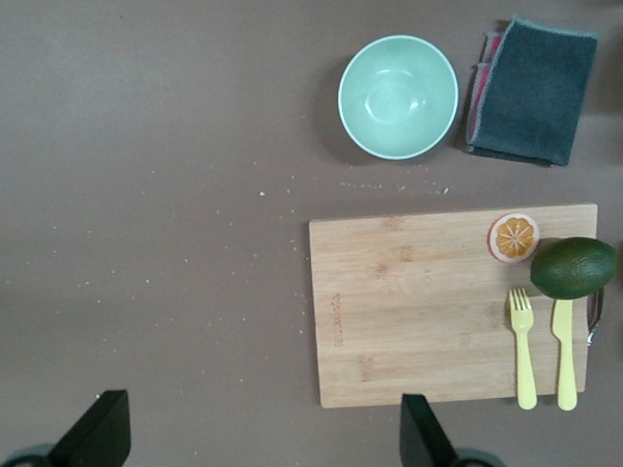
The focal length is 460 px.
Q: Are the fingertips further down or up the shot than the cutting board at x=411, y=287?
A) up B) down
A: B
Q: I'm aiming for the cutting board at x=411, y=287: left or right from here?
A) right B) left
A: A
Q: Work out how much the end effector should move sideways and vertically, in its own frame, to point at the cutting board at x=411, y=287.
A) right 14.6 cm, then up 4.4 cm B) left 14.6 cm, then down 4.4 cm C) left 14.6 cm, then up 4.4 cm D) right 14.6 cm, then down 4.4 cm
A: D
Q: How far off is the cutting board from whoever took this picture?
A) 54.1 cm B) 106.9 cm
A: A
